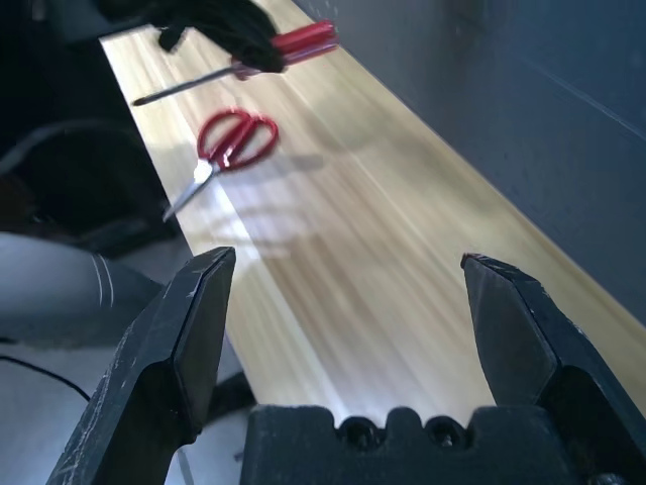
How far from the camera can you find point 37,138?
0.841 metres

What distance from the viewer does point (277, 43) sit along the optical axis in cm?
26.8

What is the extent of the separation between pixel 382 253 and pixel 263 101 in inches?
9.88

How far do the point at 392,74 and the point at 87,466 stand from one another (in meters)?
0.483

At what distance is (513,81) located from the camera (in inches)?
12.74

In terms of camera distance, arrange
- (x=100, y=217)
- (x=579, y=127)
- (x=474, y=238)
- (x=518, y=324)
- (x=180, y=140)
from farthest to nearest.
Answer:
(x=100, y=217)
(x=180, y=140)
(x=474, y=238)
(x=579, y=127)
(x=518, y=324)

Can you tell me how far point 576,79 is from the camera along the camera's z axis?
277mm

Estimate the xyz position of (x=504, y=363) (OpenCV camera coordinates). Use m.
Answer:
(0.046, 0.030, 0.097)

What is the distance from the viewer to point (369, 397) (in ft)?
0.951

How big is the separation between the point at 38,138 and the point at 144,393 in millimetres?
975

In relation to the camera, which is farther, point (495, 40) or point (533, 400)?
point (495, 40)

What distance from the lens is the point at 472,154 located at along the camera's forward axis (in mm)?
401

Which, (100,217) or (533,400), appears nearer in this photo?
(533,400)

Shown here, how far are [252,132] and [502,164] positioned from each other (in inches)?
10.35

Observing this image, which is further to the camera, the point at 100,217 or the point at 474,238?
the point at 100,217

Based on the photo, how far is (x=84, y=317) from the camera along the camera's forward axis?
1.256 ft

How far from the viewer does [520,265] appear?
0.345 m

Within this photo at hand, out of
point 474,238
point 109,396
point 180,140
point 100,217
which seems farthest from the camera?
point 100,217

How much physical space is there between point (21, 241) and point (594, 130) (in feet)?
1.553

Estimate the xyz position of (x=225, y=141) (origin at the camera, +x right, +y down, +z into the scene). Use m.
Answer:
(-0.099, -0.107, 0.439)

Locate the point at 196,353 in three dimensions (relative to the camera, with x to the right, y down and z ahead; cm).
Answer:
(-2.7, 2.6, 9.1)

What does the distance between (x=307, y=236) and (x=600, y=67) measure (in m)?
0.248

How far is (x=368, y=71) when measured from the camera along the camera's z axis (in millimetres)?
510
